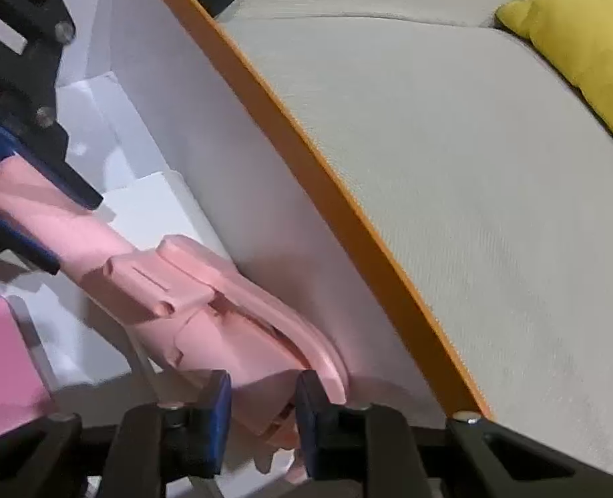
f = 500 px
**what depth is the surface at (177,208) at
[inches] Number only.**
9.9

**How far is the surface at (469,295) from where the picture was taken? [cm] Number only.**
29.0

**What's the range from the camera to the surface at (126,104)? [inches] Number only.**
11.2

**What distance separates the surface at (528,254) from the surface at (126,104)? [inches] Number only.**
11.3

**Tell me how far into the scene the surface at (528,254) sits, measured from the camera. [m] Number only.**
0.324

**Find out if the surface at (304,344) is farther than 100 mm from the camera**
Yes

